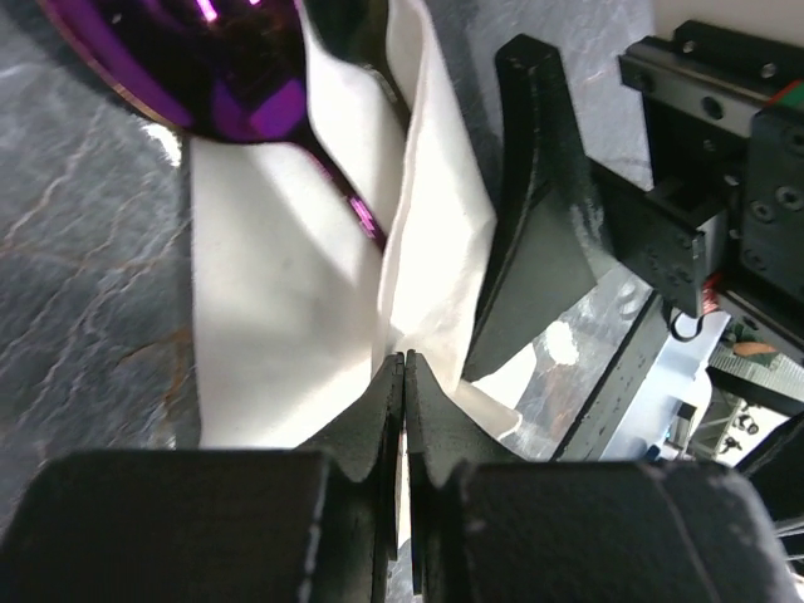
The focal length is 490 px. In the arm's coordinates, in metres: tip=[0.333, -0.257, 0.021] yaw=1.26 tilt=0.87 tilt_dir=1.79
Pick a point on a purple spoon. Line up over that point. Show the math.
Purple spoon: pixel (214, 68)
Going straight down, the gripper lands at: (380, 351)
Error right in the image ≈ -0.039 m
Error up in the image ≈ 0.083 m
Image right, in the arm's axes = (cos(yaw), sin(yaw)) = (cos(1.26), sin(1.26)) = (0.306, 0.952)
Image up, in the arm's axes = (-sin(yaw), cos(yaw)) = (-0.952, 0.306)
Move = error right × image right + error up × image up = -0.039 × (0.306, 0.952) + 0.083 × (-0.952, 0.306) = (-0.091, -0.012) m
Target = tip + move = (0.333, -0.257) + (-0.091, -0.012) = (0.242, -0.269) m
Length of the move = √((-0.091)² + (-0.012)²) = 0.092 m
Lined up already (within 0.02 m)? 0.092 ≥ 0.02, so no
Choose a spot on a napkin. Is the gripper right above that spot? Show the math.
Napkin: pixel (299, 308)
Going straight down, the gripper lands at: (380, 351)
Error right in the image ≈ -0.025 m
Error up in the image ≈ 0.025 m
Image right, in the arm's axes = (cos(yaw), sin(yaw)) = (cos(1.26), sin(1.26)) = (0.306, 0.952)
Image up, in the arm's axes = (-sin(yaw), cos(yaw)) = (-0.952, 0.306)
Move = error right × image right + error up × image up = -0.025 × (0.306, 0.952) + 0.025 × (-0.952, 0.306) = (-0.031, -0.016) m
Target = tip + move = (0.333, -0.257) + (-0.031, -0.016) = (0.302, -0.273) m
Length of the move = √((-0.031)² + (-0.016)²) = 0.035 m
Lined up (within 0.02 m)? 0.035 ≥ 0.02, so no
